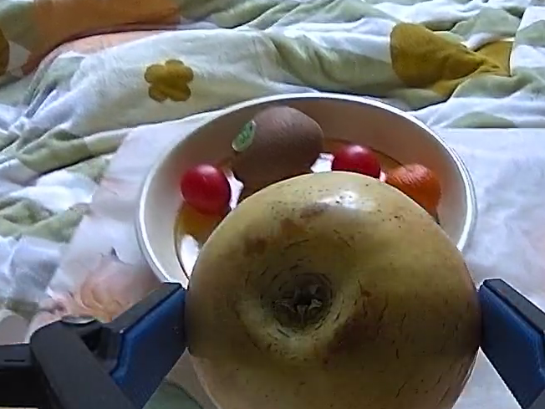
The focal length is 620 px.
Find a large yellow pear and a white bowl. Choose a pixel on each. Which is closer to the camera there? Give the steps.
Large yellow pear: pixel (333, 319), depth ≈ 11.1 cm
White bowl: pixel (450, 176), depth ≈ 36.5 cm
Comparison: 11.1 < 36.5
Answer: large yellow pear
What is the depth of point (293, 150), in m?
0.37
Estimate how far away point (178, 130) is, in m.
0.45
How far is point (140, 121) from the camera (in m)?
0.74
